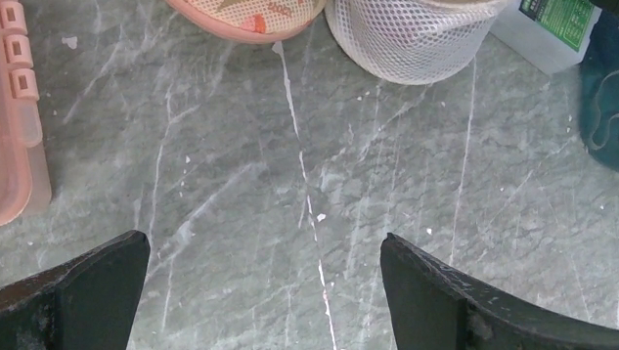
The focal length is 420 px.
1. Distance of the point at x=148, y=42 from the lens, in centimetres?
It's roughly 35.8 centimetres from the lens.
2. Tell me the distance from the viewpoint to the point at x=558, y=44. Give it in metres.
Looks like 0.450 metres.
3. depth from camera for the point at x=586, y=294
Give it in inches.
18.3 inches or so.
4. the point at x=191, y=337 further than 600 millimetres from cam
no
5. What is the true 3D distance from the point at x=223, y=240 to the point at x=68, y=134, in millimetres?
152 millimetres
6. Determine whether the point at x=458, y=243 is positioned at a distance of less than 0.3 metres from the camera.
no
